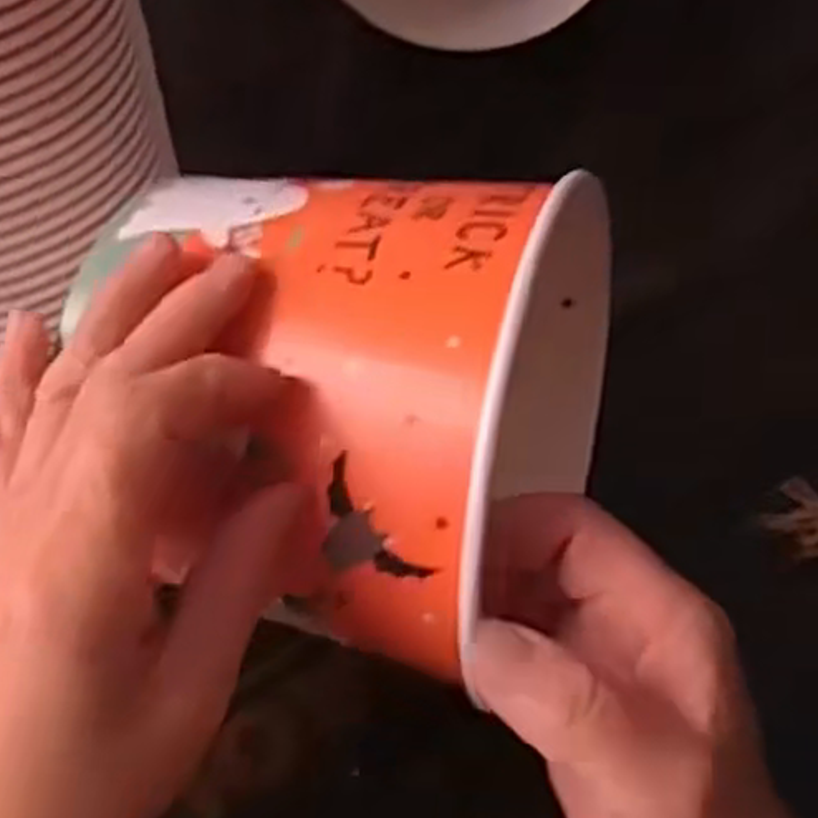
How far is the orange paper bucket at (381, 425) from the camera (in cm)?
36.7
